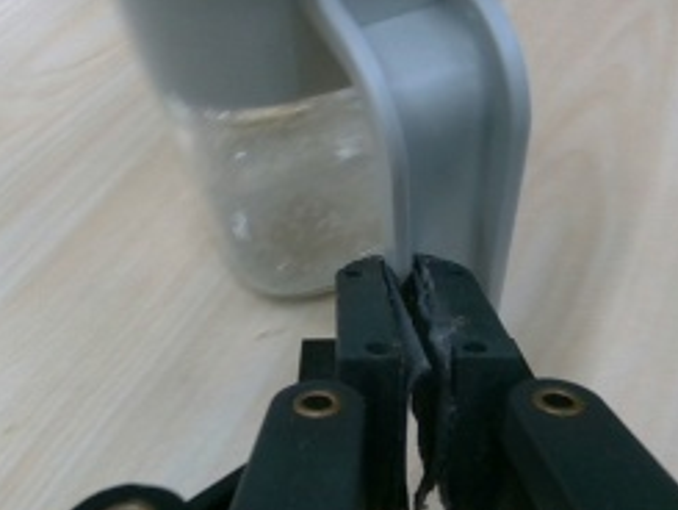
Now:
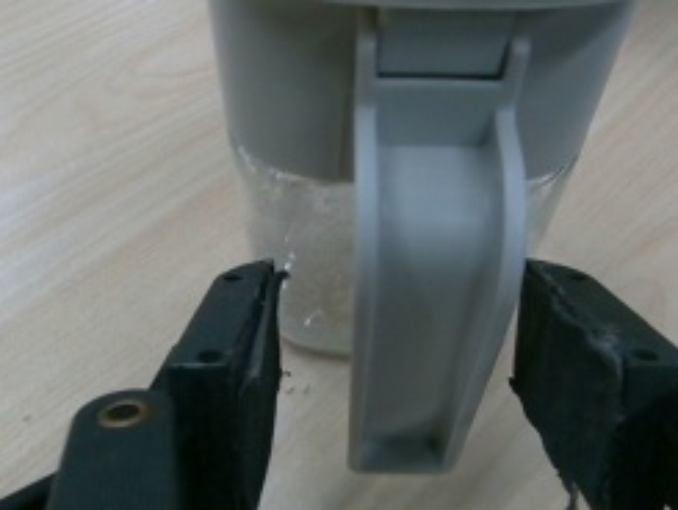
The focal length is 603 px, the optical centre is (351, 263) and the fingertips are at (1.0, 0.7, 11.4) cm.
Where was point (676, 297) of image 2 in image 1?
[606, 160]
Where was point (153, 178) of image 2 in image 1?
[76, 170]
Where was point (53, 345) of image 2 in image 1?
[16, 354]
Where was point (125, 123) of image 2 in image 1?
[33, 123]
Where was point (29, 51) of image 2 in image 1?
out of view
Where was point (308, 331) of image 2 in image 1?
[280, 276]
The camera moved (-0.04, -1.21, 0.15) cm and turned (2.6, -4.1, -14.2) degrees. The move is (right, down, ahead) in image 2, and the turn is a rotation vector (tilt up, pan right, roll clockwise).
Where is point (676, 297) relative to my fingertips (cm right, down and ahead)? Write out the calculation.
Match in image 1: (606, 160)
Lens distortion: small
Corrected for the turn = (606, 160) rotated by (-2.6, 4.1, 14.2) degrees = (672, 258)
Shift in y = 258 − 297 = -39 px
Pixels from centre = 258 − 263 = -5 px
Depth = (focal length × move down − pixels from centre × move ahead) / shift = (603 × (-1.21) − (-5) × 0.15) / (-39) = (-729.63 − (-0.75)) / (-39) = -728.88 / (-39) = 18.7 cm
Right of the camera = (x − centre x) × depth / focal length = (676 − 351) × 18.7 / 603 = 10.1 cm
Down from the camera = (y − centre y) × depth / focal length = (297 − 263) × 18.7 / 603 = 1.1 cm
From the fingertips = (right, down, depth) − fingertips = (10.1, 1.1, 18.7) − (1.0, 0.7, 11.4) = (9.1, 0.4, 7.3) cm
Between the fingers? no
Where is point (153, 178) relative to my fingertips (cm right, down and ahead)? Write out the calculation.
Match in image 1: (76, 170)
Lens distortion: small
Corrected for the turn = (76, 170) rotated by (-2.6, 4.1, 14.2) degrees = (155, 143)
Shift in y = 143 − 178 = -35 px
Pixels from centre = 143 − 263 = -120 px
Depth = (focal length × move down − pixels from centre × move ahead) / shift = (603 × (-1.21) − (-120) × 0.15) / (-35) = (-729.63 − (-18)) / (-35) = -711.63 / (-35) = 20.3 cm
Right of the camera = (x − centre x) × depth / focal length = (153 − 351) × 20.3 / 603 = -6.7 cm
Down from the camera = (y − centre y) × depth / focal length = (178 − 263) × 20.3 / 603 = -2.9 cm
From the fingertips = (right, down, depth) − fingertips = (-6.7, -2.9, 20.3) − (1.0, 0.7, 11.4) = (-7.7, -3.6, 8.9) cm
Between the fingers? no
